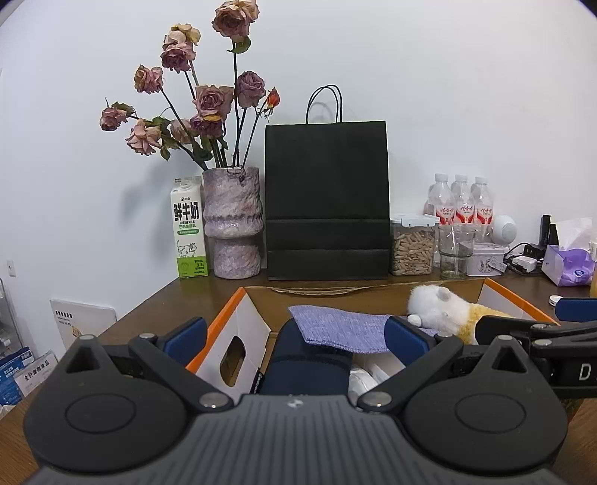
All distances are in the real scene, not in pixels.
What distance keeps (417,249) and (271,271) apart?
1.032 feet

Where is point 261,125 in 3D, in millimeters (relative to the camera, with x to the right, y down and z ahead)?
(-85, -300, 622)

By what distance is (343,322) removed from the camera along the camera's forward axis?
23.9 cm

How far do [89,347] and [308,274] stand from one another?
51.4cm

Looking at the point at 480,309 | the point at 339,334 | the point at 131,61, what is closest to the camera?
the point at 339,334

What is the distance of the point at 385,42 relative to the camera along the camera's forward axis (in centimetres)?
54.8

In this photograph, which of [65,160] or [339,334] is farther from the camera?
[65,160]

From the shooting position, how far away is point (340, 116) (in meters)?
0.604

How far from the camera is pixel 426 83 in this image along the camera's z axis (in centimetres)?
56.4

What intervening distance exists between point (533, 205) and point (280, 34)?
859 mm

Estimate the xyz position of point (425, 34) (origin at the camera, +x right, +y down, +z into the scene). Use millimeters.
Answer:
(351, -585, 526)

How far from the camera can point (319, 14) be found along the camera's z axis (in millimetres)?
543

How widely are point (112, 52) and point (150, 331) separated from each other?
903 millimetres

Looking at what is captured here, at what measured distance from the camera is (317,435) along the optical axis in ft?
0.154

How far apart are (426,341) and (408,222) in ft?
1.589

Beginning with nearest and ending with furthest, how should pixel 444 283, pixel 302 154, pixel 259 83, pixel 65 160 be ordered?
pixel 444 283, pixel 259 83, pixel 302 154, pixel 65 160

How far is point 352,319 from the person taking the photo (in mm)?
251

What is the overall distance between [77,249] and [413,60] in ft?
3.916

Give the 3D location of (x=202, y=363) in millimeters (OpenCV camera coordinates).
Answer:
(-71, 86, 190)

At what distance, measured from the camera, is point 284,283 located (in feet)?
1.869

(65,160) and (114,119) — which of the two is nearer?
(114,119)

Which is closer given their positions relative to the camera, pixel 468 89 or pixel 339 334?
pixel 339 334

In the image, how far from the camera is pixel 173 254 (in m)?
0.721
